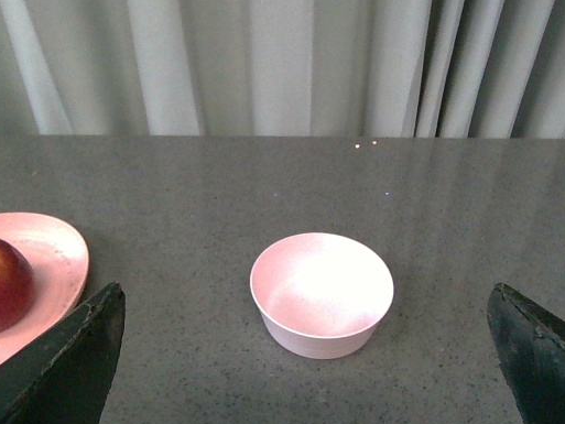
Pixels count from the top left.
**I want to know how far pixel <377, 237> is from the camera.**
roughly 50.7 centimeters

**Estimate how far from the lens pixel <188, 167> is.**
roughly 63.5 centimeters

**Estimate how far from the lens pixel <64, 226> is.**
roughly 47.3 centimeters

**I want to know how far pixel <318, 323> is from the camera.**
roughly 40.0 centimeters

